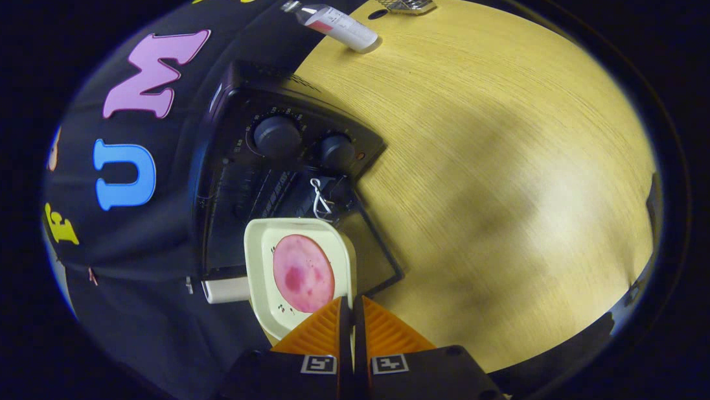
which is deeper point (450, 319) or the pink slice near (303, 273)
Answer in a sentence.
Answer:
That's point (450, 319).
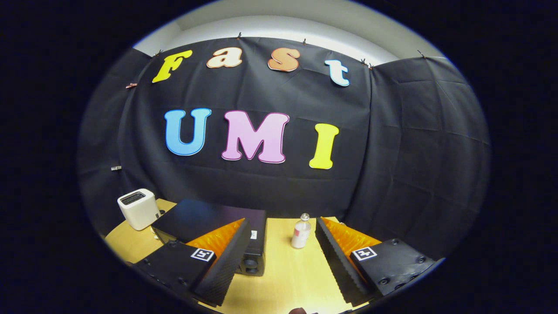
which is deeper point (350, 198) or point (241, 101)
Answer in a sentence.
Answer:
That's point (350, 198).
